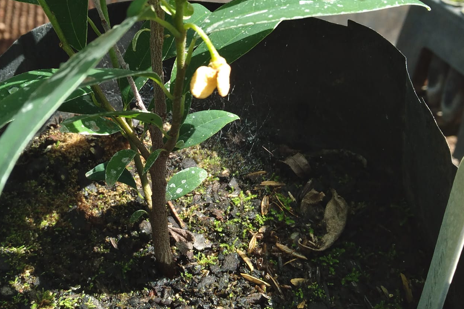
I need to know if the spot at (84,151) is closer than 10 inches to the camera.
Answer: No
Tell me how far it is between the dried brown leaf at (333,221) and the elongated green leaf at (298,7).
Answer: 5.4 inches
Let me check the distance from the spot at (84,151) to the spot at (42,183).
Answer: 1.3 inches
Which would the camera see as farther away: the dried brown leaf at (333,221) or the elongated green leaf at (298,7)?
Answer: The dried brown leaf
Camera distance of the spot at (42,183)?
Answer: 17.5 inches
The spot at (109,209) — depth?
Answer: 17.2 inches
